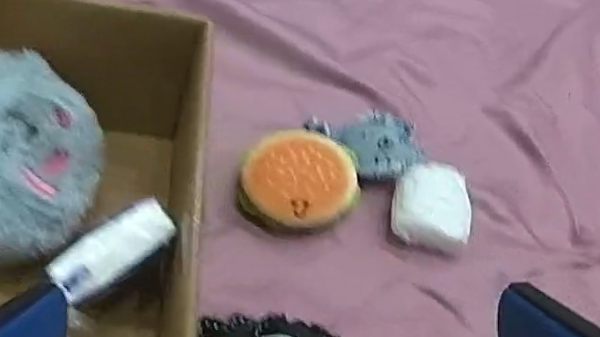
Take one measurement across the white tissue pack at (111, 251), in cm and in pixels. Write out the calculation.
True size ≈ 2.2 cm
Edges: (95, 228), (128, 275)
Size in pixels = √((128 - 95)² + (275 - 228)²) = 57 px
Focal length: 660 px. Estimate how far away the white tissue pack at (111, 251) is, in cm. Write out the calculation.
Distance = focal length · true size / size in pixels = 660 · 2.2 / 57 = 25.5 cm
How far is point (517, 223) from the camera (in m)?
0.382
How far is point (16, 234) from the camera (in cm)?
24.7
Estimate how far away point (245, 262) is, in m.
0.328
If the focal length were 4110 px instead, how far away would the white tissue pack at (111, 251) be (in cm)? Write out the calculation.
Distance = focal length · true size / size in pixels = 4110 · 2.2 / 57 = 158.6 cm
